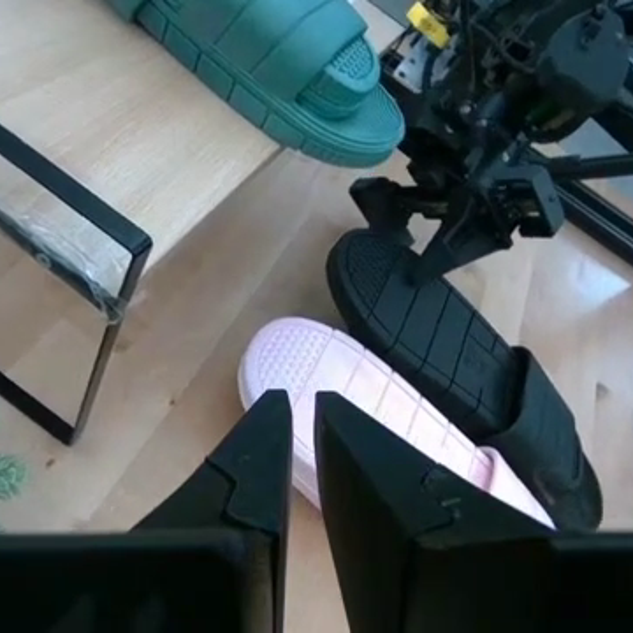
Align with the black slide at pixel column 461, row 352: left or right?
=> Right, no doubt.
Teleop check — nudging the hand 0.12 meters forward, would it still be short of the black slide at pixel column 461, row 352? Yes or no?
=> yes
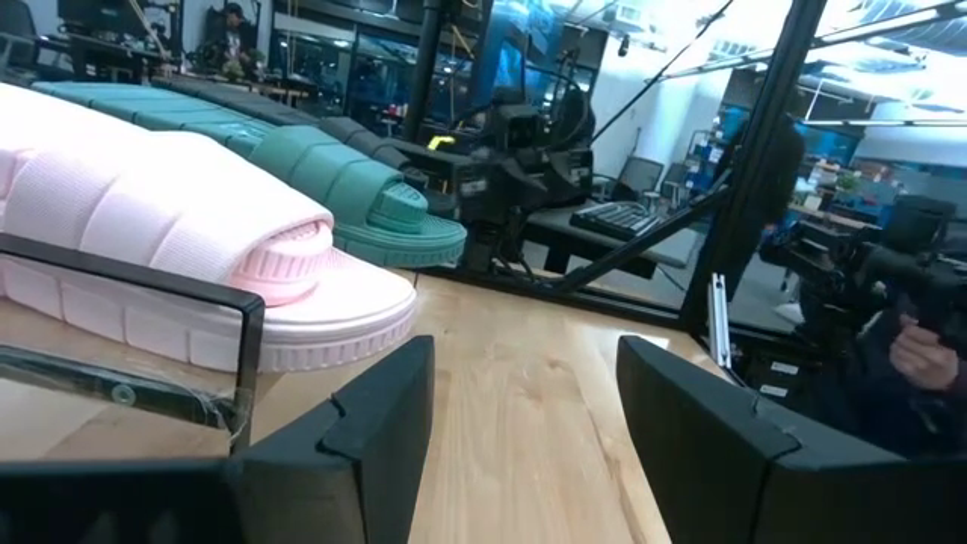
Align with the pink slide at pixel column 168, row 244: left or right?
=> Left, no doubt.
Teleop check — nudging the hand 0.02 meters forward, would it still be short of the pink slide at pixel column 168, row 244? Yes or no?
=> yes
